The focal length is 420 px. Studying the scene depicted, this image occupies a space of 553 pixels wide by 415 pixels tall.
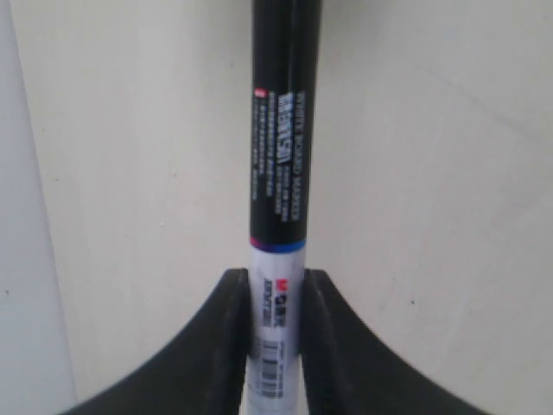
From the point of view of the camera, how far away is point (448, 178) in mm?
129

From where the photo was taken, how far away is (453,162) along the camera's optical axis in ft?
0.415

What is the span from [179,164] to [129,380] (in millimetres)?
141

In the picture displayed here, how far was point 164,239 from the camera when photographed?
22.5 centimetres

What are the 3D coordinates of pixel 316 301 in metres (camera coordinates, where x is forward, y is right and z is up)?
(0.097, 0.009, -0.026)

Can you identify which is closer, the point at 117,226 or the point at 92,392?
the point at 117,226

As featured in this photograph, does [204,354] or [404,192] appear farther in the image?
[404,192]

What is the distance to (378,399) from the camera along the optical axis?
6.2 centimetres

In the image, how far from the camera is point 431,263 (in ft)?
0.458

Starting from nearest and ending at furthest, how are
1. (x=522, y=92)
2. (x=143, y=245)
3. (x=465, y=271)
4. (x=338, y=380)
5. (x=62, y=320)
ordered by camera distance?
(x=338, y=380), (x=522, y=92), (x=465, y=271), (x=143, y=245), (x=62, y=320)

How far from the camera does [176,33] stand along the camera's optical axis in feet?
0.581

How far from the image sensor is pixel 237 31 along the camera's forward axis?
159mm

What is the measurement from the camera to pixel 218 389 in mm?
64

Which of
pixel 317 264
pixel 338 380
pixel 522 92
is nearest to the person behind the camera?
pixel 338 380

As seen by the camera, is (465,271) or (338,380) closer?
(338,380)

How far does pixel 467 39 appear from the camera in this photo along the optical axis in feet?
0.378

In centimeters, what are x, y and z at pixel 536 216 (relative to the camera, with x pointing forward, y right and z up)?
(11.8, 7.2, -0.8)

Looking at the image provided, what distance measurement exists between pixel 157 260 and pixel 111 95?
90mm

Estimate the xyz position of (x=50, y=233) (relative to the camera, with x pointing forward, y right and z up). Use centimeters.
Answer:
(30.3, -15.8, -3.2)

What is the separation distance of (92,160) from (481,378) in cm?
21.5

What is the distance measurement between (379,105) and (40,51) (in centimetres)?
20.3

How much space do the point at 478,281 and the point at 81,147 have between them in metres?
0.214

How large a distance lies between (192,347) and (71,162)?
0.701 feet
